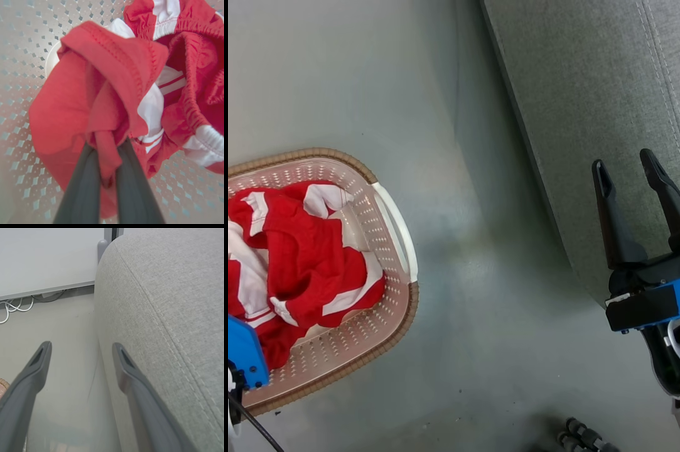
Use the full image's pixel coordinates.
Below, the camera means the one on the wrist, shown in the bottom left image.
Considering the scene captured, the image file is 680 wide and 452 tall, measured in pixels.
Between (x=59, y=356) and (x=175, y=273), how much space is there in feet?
1.44

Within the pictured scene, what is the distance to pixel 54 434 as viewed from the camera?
0.37 m

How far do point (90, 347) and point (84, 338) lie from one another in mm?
52

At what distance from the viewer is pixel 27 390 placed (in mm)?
65

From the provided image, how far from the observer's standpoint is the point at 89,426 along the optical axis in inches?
15.59

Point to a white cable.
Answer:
(9,310)

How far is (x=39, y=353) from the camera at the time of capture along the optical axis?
8.7 centimetres

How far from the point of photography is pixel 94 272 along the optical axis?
0.65 metres

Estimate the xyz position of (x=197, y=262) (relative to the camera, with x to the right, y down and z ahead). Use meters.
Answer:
(0.101, -0.094, 0.199)

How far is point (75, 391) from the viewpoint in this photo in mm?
447

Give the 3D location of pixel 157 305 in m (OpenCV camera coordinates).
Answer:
(0.048, -0.037, 0.177)

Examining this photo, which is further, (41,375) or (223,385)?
(223,385)

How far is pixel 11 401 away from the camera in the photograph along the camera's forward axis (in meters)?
0.06

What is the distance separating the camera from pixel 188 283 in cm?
17.9

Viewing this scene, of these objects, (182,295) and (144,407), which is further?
(182,295)

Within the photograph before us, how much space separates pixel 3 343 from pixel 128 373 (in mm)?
626

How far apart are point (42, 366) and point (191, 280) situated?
18.0cm

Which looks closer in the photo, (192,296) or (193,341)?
(193,341)
